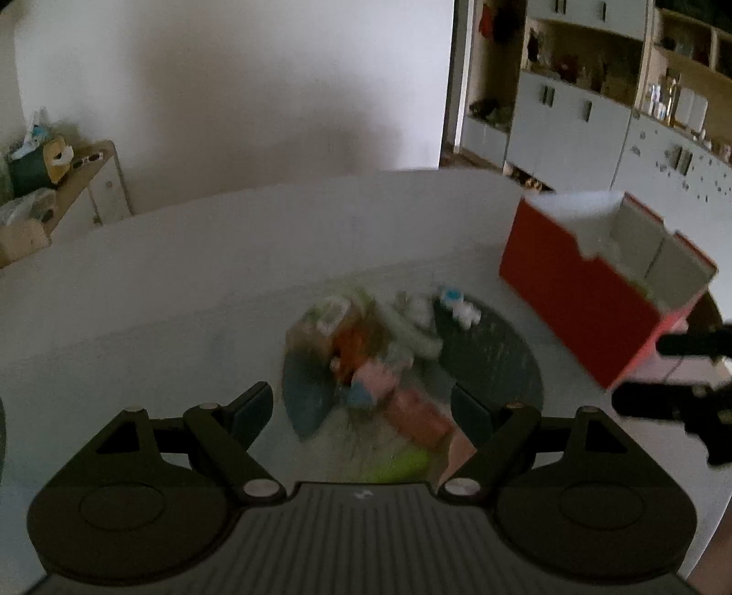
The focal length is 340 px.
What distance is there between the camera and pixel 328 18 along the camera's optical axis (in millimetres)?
847

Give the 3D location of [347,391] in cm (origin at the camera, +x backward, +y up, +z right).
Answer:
(-27.4, -7.0, -1.3)

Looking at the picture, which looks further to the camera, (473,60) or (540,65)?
(473,60)

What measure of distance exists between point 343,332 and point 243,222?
0.292 m

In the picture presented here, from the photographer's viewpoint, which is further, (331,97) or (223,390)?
(331,97)

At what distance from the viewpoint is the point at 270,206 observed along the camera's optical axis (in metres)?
0.521

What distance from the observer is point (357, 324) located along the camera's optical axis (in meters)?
0.310

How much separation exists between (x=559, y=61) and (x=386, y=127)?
1929mm

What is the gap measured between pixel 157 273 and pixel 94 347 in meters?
0.135

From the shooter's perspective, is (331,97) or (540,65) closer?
(331,97)

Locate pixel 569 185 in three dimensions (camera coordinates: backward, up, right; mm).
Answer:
(-1948, 819, 1415)

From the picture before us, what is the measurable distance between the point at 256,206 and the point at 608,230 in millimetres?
592

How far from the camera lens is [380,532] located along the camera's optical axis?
4.7 centimetres

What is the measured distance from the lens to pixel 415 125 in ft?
4.106

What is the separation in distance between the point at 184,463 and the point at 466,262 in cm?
39.0

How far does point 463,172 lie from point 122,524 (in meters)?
0.745

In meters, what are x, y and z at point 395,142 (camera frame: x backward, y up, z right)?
(-1.280, 0.657, 0.129)

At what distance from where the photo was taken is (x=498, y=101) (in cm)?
257.6

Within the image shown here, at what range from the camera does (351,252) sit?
0.435 m

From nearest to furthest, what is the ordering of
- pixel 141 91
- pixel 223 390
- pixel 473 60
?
pixel 223 390 → pixel 141 91 → pixel 473 60

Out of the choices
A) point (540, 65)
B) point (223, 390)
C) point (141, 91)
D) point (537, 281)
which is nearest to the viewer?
point (223, 390)

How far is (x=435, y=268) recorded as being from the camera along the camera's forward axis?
41.8 centimetres

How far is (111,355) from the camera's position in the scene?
29.7cm
